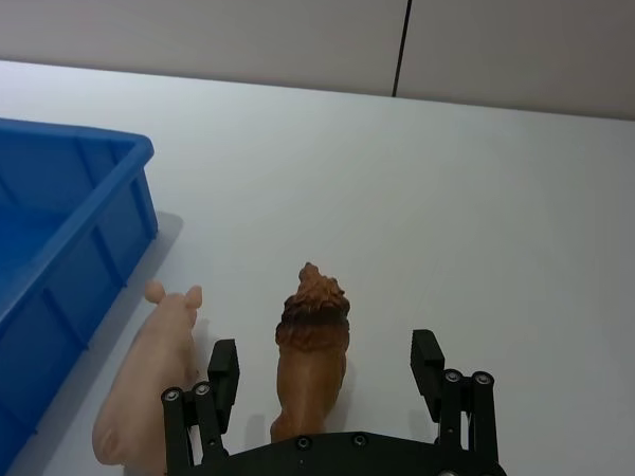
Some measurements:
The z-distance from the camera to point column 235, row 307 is 26 centimeters.
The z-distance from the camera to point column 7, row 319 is 17 centimeters.
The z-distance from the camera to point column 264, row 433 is 21 centimeters.
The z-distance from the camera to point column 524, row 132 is 45 centimeters.
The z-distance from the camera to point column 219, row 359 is 16 centimeters.
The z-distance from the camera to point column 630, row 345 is 25 centimeters.
